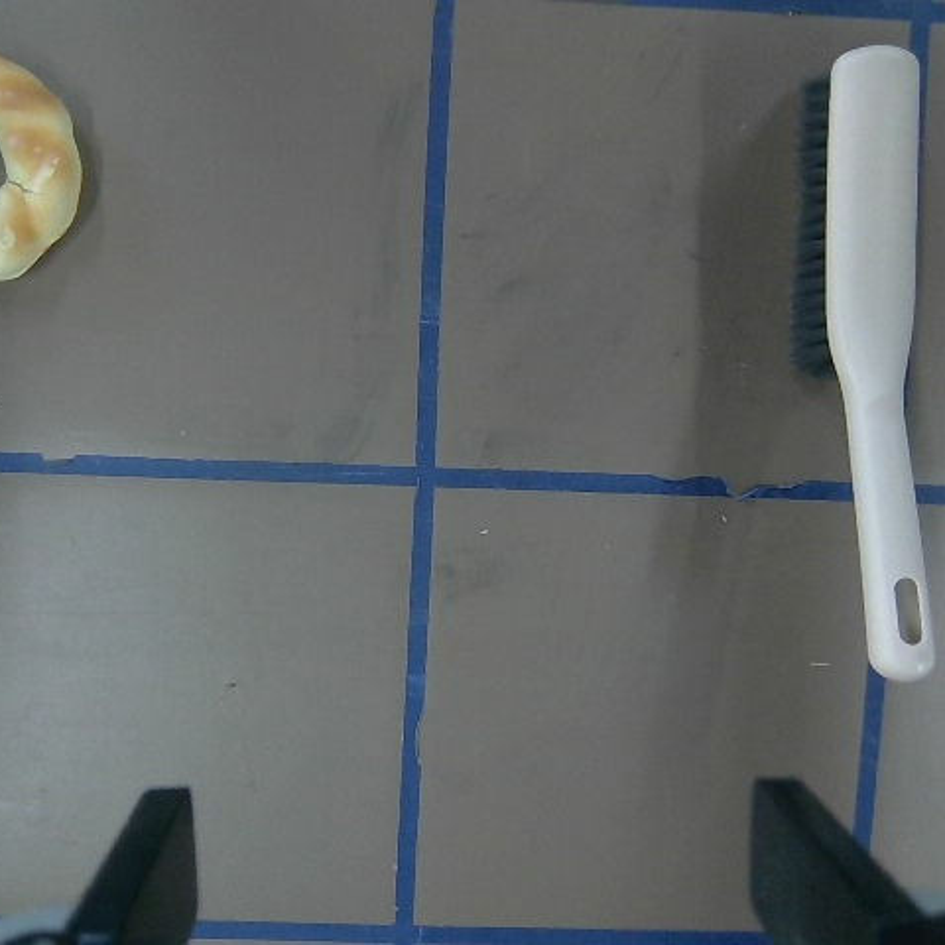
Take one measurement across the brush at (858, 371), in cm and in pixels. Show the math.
Real span ≈ 24.7 cm
Endpoints: (851, 52), (865, 619)
Span in the image = √((865 − 851)² + (619 − 52)²) = 567 px
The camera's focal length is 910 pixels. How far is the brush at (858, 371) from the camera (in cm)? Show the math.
Distance = focal length × real span / span in the image = 910 × 24.7 / 567 = 39.6 cm
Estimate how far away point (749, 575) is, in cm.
46.6
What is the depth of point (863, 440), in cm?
40.2
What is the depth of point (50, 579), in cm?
45.8
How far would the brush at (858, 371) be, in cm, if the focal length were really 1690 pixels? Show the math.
Distance = focal length × real span / span in the image = 1690 × 24.7 / 567 = 73.6 cm
